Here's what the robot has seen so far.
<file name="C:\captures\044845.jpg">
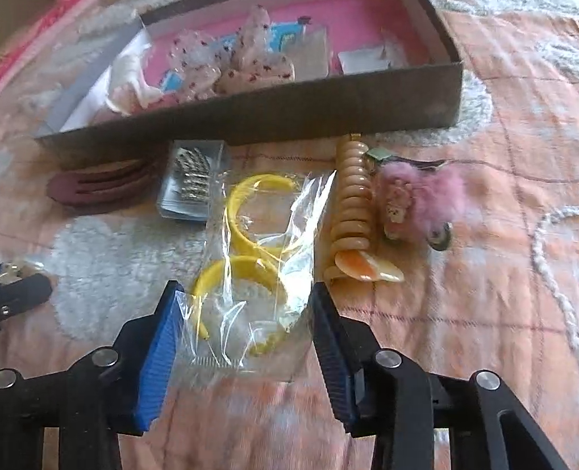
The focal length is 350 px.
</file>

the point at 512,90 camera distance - 177 mm.
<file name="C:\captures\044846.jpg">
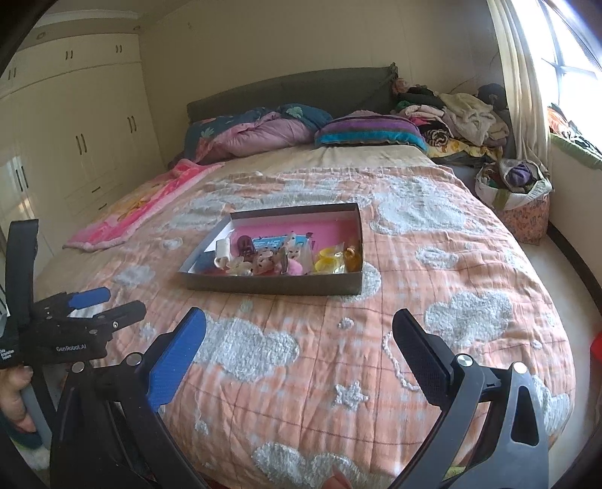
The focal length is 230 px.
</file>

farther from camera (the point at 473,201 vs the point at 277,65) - The point at 277,65.
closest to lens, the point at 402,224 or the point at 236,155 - The point at 402,224.
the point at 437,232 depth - 391 mm.
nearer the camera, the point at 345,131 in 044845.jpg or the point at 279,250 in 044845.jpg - The point at 279,250 in 044845.jpg.
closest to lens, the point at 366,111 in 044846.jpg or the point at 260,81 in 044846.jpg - The point at 366,111 in 044846.jpg.
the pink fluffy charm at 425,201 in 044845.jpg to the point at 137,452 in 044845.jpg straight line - 166 mm.
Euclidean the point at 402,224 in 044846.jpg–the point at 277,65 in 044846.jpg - 2289 mm.
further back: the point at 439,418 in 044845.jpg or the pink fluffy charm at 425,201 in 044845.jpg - The pink fluffy charm at 425,201 in 044845.jpg.
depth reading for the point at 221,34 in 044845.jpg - 302 mm.
